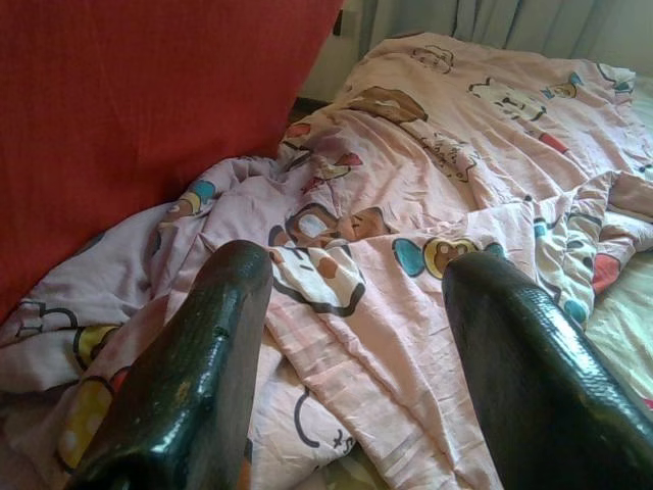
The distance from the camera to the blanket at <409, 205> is 61.6 cm.
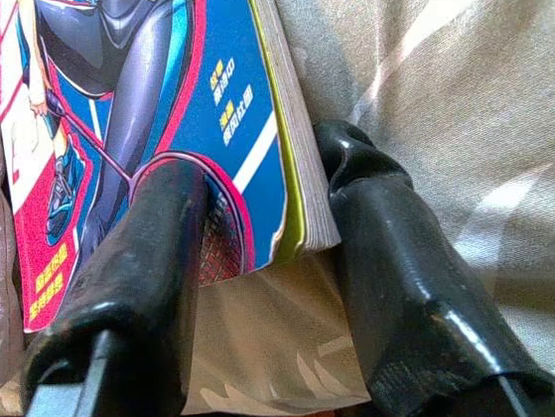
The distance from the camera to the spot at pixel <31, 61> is 16.9 cm.
